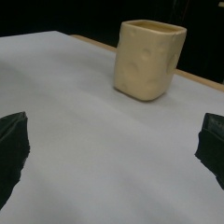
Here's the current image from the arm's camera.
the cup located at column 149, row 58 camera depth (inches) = 11.4
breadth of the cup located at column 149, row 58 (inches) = 3.9
